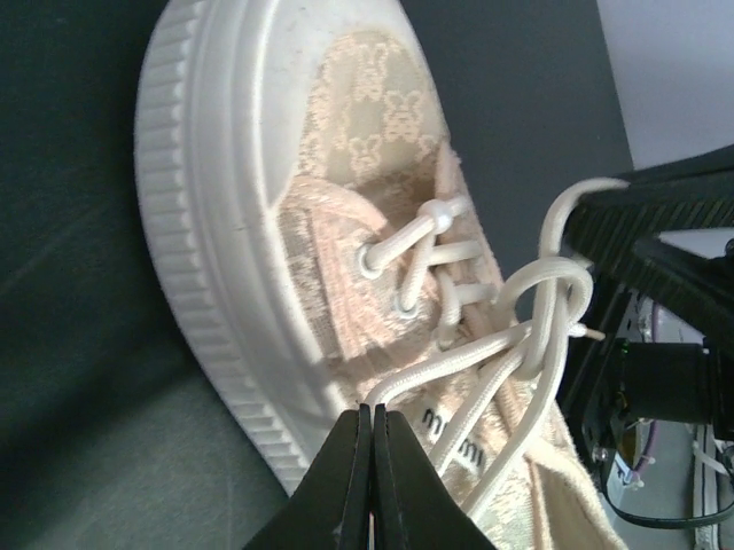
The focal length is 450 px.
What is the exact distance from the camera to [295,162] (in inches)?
3.99

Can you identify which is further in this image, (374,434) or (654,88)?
(654,88)

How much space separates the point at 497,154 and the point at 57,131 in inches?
9.12

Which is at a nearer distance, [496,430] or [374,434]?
[374,434]

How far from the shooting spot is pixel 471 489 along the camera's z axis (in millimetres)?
114

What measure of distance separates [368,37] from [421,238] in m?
0.06

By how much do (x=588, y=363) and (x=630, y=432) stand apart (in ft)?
0.36

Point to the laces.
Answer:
[459,359]

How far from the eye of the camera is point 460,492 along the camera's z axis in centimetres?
11.3

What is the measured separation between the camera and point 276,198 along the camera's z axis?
0.329 feet

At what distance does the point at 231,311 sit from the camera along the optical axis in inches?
4.27

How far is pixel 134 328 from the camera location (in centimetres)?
11.7

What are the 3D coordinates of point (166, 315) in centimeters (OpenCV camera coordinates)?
(-5.5, 1.0, 12.3)

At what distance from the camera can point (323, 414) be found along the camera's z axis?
0.11 metres

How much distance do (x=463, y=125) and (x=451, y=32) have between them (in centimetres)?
5.2

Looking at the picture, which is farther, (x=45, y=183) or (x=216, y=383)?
(x=216, y=383)

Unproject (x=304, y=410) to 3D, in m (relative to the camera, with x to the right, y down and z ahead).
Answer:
(-0.016, 0.034, 0.114)

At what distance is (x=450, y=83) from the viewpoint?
0.797 ft
